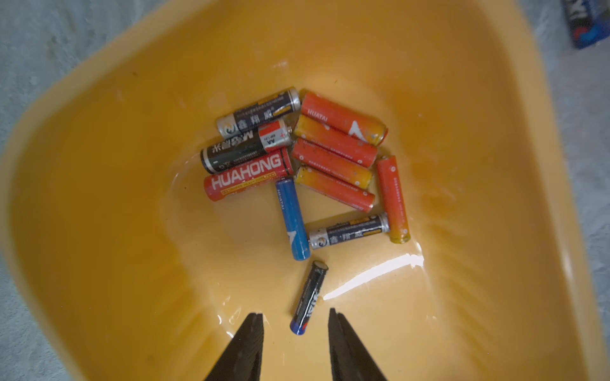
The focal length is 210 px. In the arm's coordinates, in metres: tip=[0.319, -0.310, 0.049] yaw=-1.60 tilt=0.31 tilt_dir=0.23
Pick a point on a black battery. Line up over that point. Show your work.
Black battery: at (316, 275)
Where the gripper would land: (302, 278)
Offset right in the picture ≈ 0.008 m
Offset up in the picture ≈ 0.004 m
Picture right, in the arm's axes = (cos(yaw), sin(yaw)) = (cos(-1.60), sin(-1.60)) = (-0.029, -1.000)
Picture up, in the arm's axes = (-sin(yaw), cos(yaw)) = (1.000, -0.029)
Move = offset right * picture right + offset up * picture up = 0.008 * (-0.029, -1.000) + 0.004 * (1.000, -0.029) = (0.004, -0.008) m
Target = tip + move = (0.319, -0.310) + (0.004, -0.008) = (0.323, -0.318) m
Length of the move = sqrt(0.004^2 + (-0.008)^2) = 0.009 m
Lined up before moving (within 0.02 m)? 0.009 < 0.02, so yes
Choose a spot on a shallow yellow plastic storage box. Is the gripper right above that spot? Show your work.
Shallow yellow plastic storage box: at (145, 267)
Where the gripper would land: (302, 278)
Offset right in the picture ≈ -0.080 m
Offset up in the picture ≈ 0.015 m
Picture right, in the arm's axes = (cos(yaw), sin(yaw)) = (cos(-1.60), sin(-1.60)) = (-0.029, -1.000)
Picture up, in the arm's axes = (-sin(yaw), cos(yaw)) = (1.000, -0.029)
Move = offset right * picture right + offset up * picture up = -0.080 * (-0.029, -1.000) + 0.015 * (1.000, -0.029) = (0.017, 0.080) m
Target = tip + move = (0.319, -0.310) + (0.017, 0.080) = (0.336, -0.230) m
Length of the move = sqrt(0.017^2 + 0.080^2) = 0.082 m
Lined up (within 0.02 m)? 0.082 >= 0.02, so no
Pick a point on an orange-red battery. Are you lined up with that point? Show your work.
Orange-red battery: at (386, 163)
Where the gripper would land: (302, 278)
Offset right in the picture ≈ 0.042 m
Offset up in the picture ≈ 0.063 m
Picture right, in the arm's axes = (cos(yaw), sin(yaw)) = (cos(-1.60), sin(-1.60)) = (-0.029, -1.000)
Picture up, in the arm's axes = (-sin(yaw), cos(yaw)) = (1.000, -0.029)
Move = offset right * picture right + offset up * picture up = 0.042 * (-0.029, -1.000) + 0.063 * (1.000, -0.029) = (0.062, -0.044) m
Target = tip + move = (0.319, -0.310) + (0.062, -0.044) = (0.381, -0.354) m
Length of the move = sqrt(0.062^2 + (-0.044)^2) = 0.076 m
Lined up (within 0.02 m)? 0.076 >= 0.02, so no
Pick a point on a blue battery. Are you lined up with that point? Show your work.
Blue battery: at (284, 185)
Where the gripper would land: (302, 278)
Offset right in the picture ≈ -0.010 m
Offset up in the picture ≈ 0.053 m
Picture right, in the arm's axes = (cos(yaw), sin(yaw)) = (cos(-1.60), sin(-1.60)) = (-0.029, -1.000)
Picture up, in the arm's axes = (-sin(yaw), cos(yaw)) = (1.000, -0.029)
Move = offset right * picture right + offset up * picture up = -0.010 * (-0.029, -1.000) + 0.053 * (1.000, -0.029) = (0.053, 0.008) m
Target = tip + move = (0.319, -0.310) + (0.053, 0.008) = (0.372, -0.302) m
Length of the move = sqrt(0.053^2 + 0.008^2) = 0.054 m
Lined up (within 0.02 m)? 0.054 >= 0.02, so no
